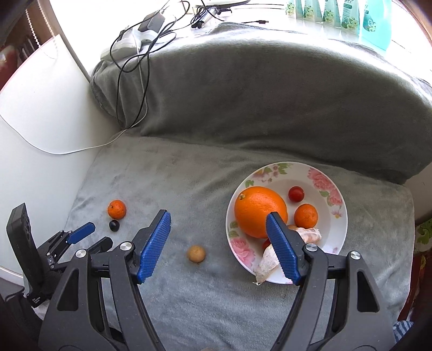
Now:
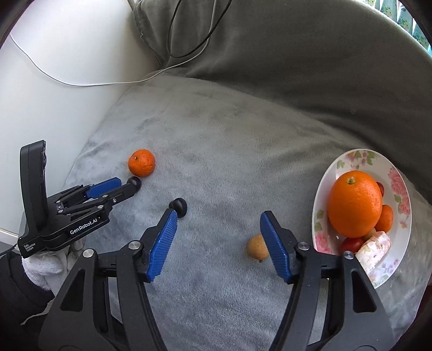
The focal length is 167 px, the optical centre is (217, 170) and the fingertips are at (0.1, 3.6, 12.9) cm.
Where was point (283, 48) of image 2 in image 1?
[195, 102]
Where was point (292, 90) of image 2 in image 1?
[216, 130]
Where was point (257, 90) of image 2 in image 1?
[192, 136]
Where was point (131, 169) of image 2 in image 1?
[110, 215]
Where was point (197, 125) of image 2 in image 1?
[149, 176]
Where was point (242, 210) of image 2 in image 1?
[183, 231]
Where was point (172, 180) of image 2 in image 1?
[138, 218]
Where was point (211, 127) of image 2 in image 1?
[158, 176]
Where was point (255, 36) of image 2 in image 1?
[174, 97]
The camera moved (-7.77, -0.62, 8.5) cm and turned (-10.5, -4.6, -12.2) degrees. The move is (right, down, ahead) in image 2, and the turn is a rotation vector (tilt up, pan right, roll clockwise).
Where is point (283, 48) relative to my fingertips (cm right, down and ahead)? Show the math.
Match in image 1: (195, 102)
Lens distortion: too large to triangulate
Depth by eye ~ 16.8 cm
Right of the camera ~ 9.1 cm
Down from the camera ~ -16.7 cm
Offset = (right, down, depth) - fingertips = (9.1, -16.7, 16.8) - (0.1, 3.6, 12.9) = (9.0, -20.3, 3.9) cm
Is that point where the fingertips would close? no
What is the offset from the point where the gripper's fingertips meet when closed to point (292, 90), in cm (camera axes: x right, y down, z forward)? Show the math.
Match in image 1: (216, 130)
Lens distortion: too large to triangulate
Depth by eye ~ 23.0 cm
Right of the camera ~ 12.3 cm
Down from the camera ~ -13.0 cm
Offset = (right, down, depth) - fingertips = (12.3, -13.0, 23.0) - (0.1, 3.6, 12.9) = (12.2, -16.6, 10.1) cm
Is that point where the fingertips would close? no
